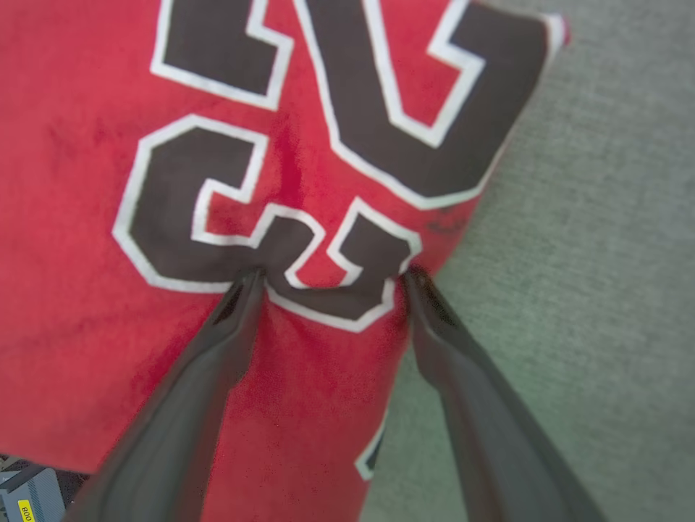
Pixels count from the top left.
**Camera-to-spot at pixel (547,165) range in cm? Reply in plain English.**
The z-distance from the camera to the spot at pixel (547,165) is 8.7cm.

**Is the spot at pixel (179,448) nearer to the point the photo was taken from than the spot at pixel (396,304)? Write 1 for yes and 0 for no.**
1

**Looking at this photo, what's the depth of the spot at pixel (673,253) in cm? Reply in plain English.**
From the viewpoint of this photo, the spot at pixel (673,253) is 8.8cm away.

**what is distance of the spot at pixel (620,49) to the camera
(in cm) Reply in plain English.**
The spot at pixel (620,49) is at a depth of 8.2cm.

